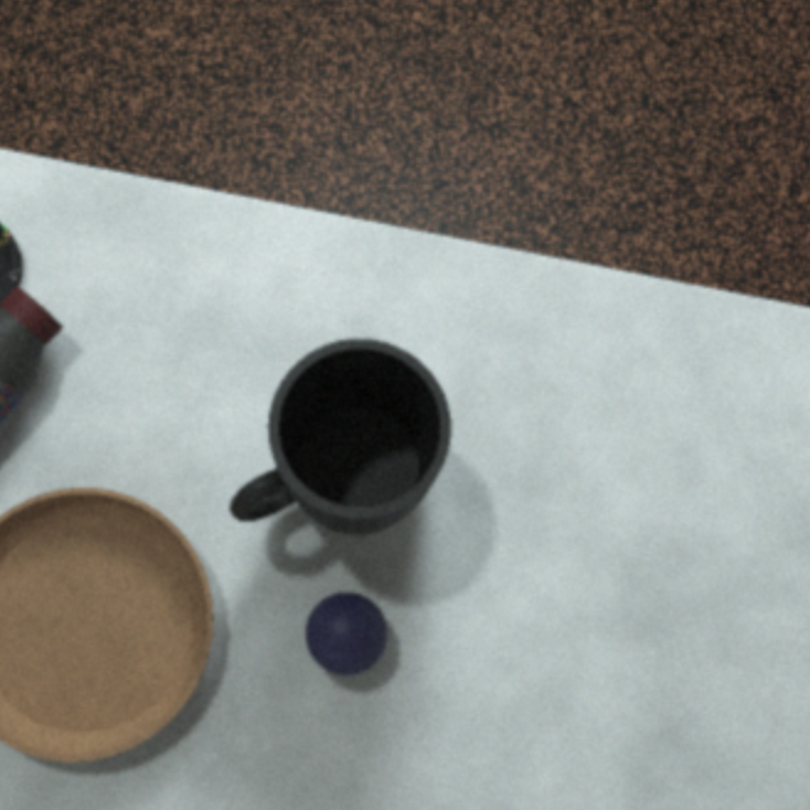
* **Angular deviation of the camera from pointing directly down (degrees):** 13
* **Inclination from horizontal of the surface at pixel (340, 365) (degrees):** 89
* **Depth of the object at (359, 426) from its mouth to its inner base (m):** 0.09
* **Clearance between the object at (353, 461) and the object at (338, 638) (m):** 0.03
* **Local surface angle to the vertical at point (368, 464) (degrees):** 90
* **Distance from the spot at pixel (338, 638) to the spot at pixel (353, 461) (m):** 0.10
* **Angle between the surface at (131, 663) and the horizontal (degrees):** 0
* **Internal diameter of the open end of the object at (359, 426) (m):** 0.07
